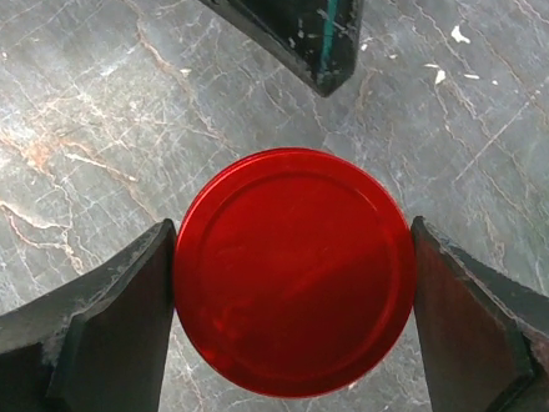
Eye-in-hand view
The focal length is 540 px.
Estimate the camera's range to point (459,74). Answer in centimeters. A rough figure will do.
about 27 cm

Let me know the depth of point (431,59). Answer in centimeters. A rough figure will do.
about 27 cm

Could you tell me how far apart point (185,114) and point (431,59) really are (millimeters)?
about 127 mm

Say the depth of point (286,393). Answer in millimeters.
about 136 mm

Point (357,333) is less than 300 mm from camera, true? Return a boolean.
true

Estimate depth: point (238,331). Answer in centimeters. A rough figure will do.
about 13 cm

